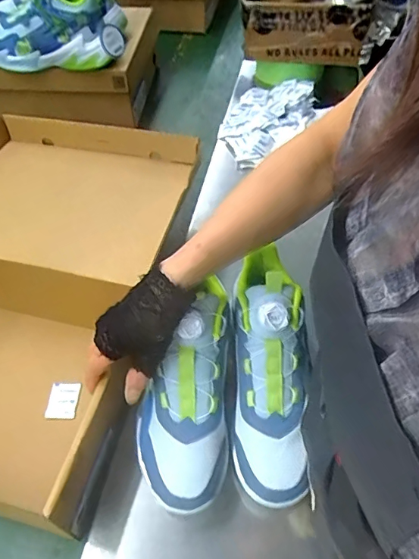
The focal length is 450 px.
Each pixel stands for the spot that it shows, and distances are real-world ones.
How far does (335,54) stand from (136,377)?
74.2 cm

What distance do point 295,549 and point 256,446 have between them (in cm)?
10.0

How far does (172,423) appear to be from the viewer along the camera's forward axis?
0.433 meters

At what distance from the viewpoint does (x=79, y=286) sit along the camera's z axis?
0.635 m

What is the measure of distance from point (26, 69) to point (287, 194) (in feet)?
2.216

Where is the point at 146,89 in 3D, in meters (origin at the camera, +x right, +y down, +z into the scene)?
(-0.135, -0.406, 0.980)

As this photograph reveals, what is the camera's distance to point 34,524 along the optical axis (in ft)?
1.489

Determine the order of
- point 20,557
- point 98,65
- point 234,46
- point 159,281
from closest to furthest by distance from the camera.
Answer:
point 159,281 < point 20,557 < point 98,65 < point 234,46

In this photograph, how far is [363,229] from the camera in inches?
9.96

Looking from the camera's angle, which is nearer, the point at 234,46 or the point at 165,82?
the point at 165,82

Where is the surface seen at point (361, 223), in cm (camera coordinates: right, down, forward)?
(8.5, -3.1, 25.7)

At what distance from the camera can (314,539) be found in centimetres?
42.4

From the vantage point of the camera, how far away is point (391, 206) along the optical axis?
237 mm

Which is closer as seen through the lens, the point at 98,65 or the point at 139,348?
the point at 139,348

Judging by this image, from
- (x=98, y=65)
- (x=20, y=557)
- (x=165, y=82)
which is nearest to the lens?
(x=20, y=557)

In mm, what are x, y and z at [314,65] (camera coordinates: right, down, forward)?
(203, -413, 902)

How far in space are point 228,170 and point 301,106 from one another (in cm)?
18.8

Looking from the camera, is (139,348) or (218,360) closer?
(139,348)

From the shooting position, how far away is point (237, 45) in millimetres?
1124

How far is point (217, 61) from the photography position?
1.090 meters

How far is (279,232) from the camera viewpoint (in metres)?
0.438

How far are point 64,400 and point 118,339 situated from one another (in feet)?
0.671

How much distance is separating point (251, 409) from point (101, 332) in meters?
0.163
